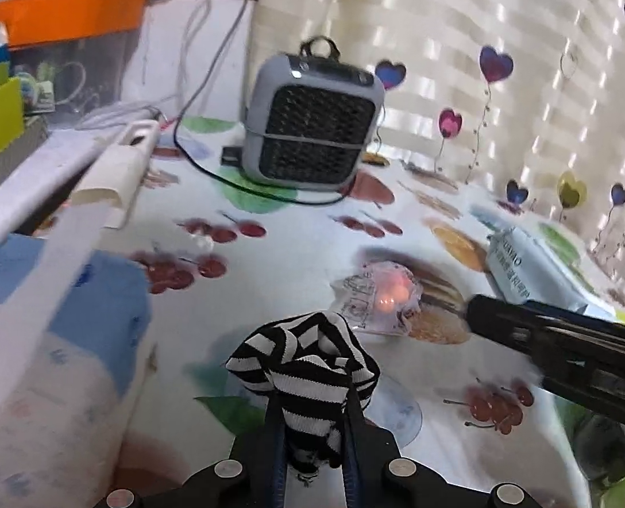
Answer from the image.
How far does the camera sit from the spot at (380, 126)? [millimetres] 512 millimetres
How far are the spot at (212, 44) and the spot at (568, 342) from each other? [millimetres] 582 millimetres
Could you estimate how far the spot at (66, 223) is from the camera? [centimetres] 12.0 centimetres
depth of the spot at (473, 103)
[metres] 0.504 metres
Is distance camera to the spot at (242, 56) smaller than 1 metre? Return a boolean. True
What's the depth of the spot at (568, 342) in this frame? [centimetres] 8.5 centimetres
